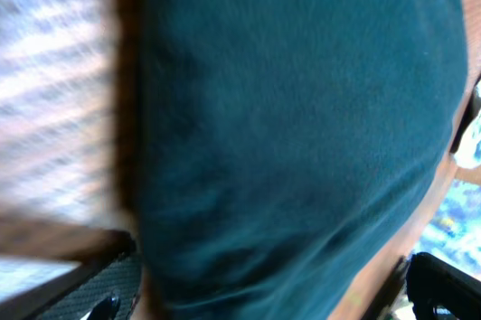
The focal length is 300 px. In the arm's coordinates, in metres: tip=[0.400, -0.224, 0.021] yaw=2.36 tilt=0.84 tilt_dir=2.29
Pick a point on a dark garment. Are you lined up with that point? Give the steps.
Dark garment: at (303, 85)
Going straight down, the gripper lands at: (272, 261)
Offset right in the picture ≈ 0.014 m
Offset up in the picture ≈ 0.056 m
Picture right, in the arm's axes = (cos(yaw), sin(yaw)) = (cos(2.36), sin(2.36)) = (-0.710, 0.704)
Picture up, in the arm's axes = (-sin(yaw), cos(yaw)) = (-0.704, -0.710)
Move = offset right × picture right + offset up × picture up = 0.014 × (-0.710, 0.704) + 0.056 × (-0.704, -0.710) = (-0.049, -0.030) m
Goal = tip + move = (0.400, -0.224) + (-0.049, -0.030) = (0.351, -0.254) m
Distance to move = √((-0.049)² + (-0.030)²) = 0.057 m
Lined up (within 0.02 m)? 0.057 ≥ 0.02, so no
